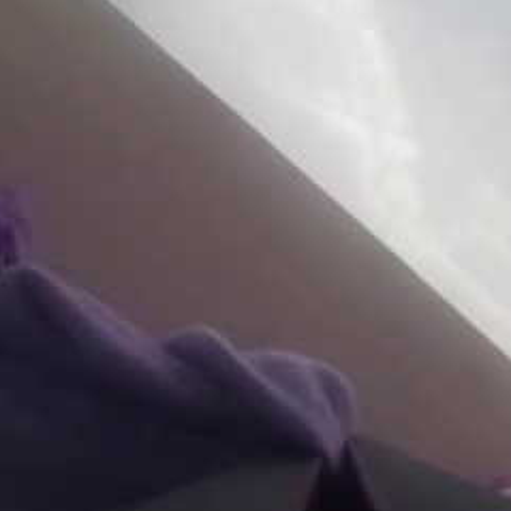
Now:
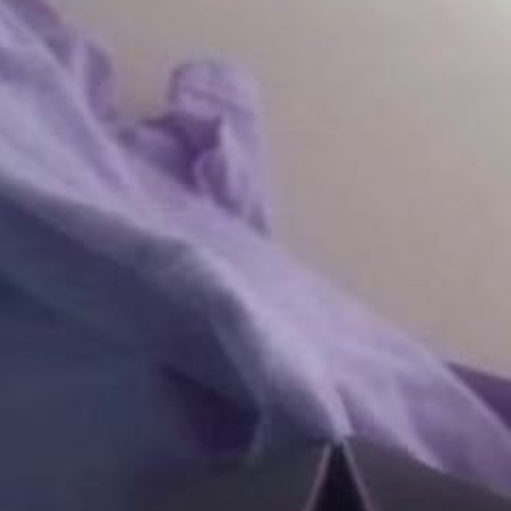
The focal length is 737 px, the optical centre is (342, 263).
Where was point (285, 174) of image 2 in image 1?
[50, 263]
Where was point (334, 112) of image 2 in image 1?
[83, 223]
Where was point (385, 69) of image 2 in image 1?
[118, 194]
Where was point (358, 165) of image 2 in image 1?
[96, 258]
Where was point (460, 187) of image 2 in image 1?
[162, 270]
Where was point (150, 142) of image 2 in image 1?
out of view
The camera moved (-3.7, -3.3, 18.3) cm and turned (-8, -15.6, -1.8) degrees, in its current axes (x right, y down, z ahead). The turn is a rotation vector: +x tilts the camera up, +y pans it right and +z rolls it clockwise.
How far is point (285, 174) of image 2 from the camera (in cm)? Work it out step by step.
In image 1: (50, 263)
Lens distortion: too large to triangulate
Depth: about 29.9 cm
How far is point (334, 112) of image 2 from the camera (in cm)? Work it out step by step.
In image 1: (83, 223)
Lens distortion: too large to triangulate
Depth: about 32.3 cm
